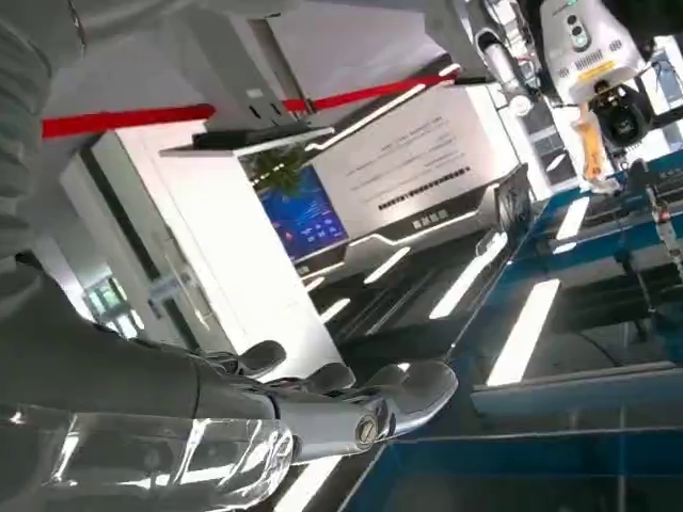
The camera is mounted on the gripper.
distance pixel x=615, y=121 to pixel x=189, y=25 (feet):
5.2
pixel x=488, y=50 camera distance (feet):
6.0
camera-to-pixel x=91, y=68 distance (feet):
8.2
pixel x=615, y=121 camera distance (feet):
5.9
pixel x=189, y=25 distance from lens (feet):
4.4
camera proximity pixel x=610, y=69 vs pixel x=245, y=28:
pixel x=610, y=69
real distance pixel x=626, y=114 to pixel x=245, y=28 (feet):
5.0
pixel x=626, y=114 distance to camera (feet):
5.7
